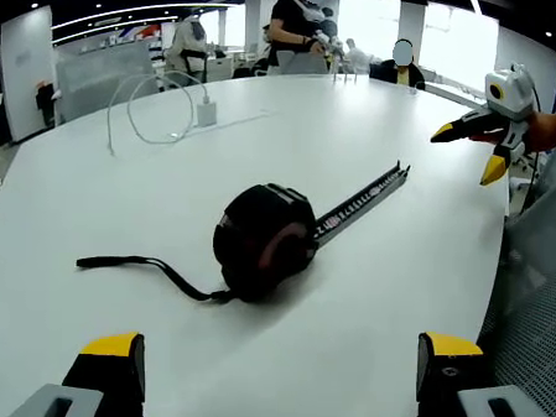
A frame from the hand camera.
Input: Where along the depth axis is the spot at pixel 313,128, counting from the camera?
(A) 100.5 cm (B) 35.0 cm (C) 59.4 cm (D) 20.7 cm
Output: C
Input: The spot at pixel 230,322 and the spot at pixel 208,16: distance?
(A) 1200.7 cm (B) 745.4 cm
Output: B
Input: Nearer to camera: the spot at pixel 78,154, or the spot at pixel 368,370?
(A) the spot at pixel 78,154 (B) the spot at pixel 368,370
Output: B
